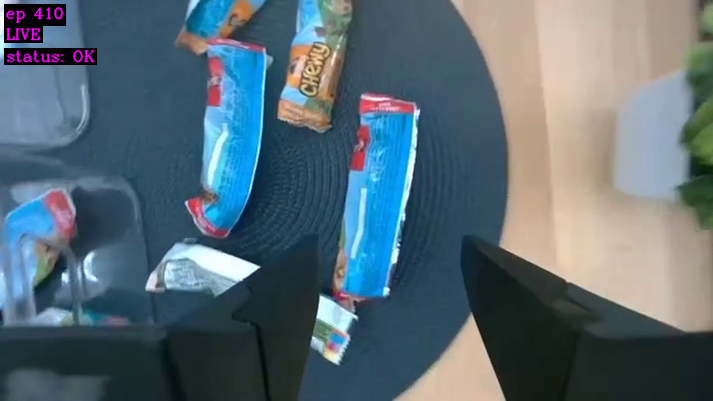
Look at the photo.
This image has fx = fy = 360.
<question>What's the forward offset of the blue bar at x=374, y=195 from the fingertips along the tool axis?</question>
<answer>111mm</answer>
